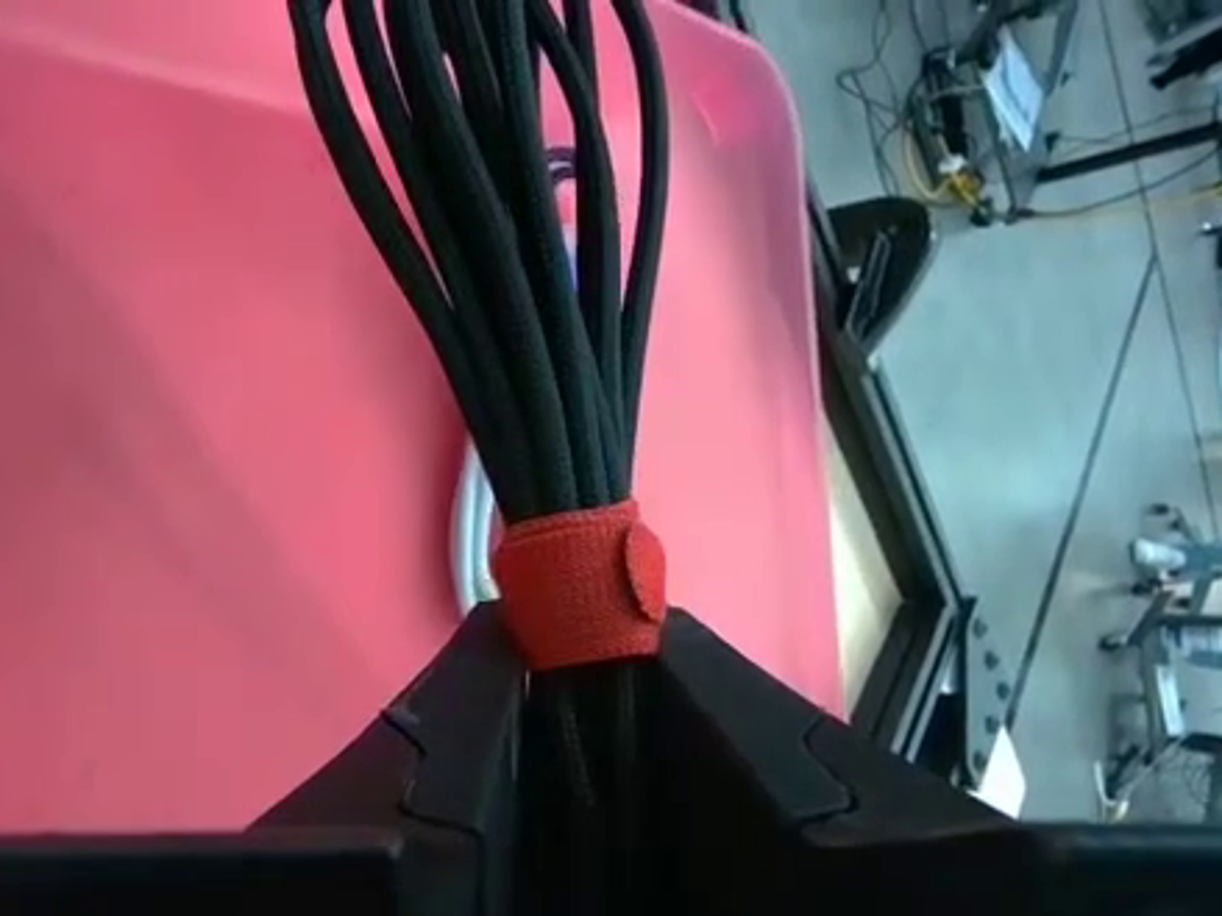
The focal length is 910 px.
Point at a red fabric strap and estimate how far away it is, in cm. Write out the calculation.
Pixel: (572, 588)
Endpoints: (503, 602), (665, 573)
Size in the image = sqrt((665 - 503)**2 + (602 - 573)**2) = 165 px
True size ~ 1.6 cm
Distance from the camera = focal length * true size / size in the image = 910 * 1.6 / 165 = 8.8 cm
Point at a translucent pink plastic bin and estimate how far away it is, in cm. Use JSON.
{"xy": [151, 419], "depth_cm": 17.4}
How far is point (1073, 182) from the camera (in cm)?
274.4
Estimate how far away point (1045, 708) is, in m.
2.88
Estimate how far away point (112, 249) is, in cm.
17.1
